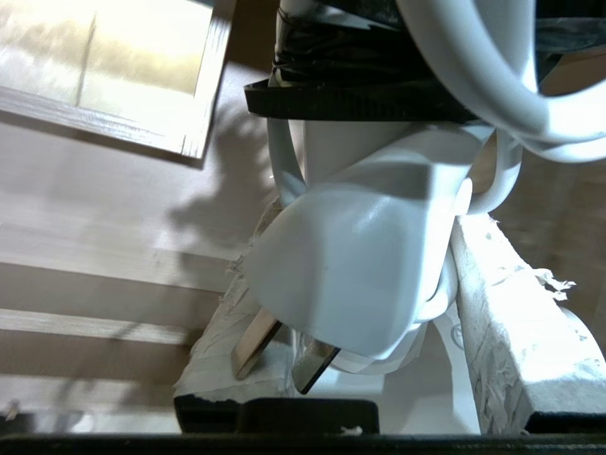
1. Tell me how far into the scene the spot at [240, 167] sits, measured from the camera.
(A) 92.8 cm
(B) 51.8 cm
(B) 51.8 cm
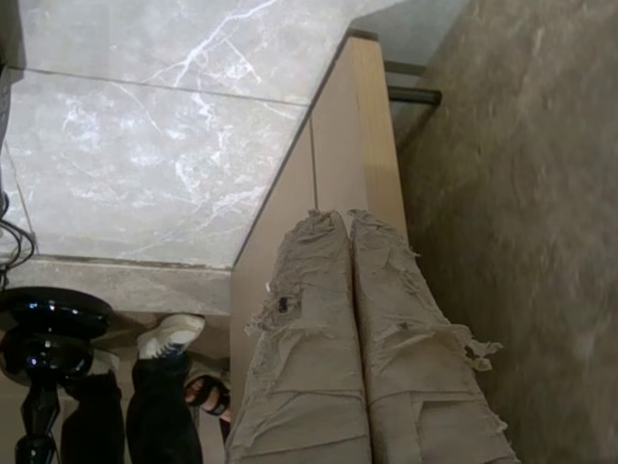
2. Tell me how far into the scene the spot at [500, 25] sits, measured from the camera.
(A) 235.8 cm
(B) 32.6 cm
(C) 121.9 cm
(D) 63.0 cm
(D) 63.0 cm
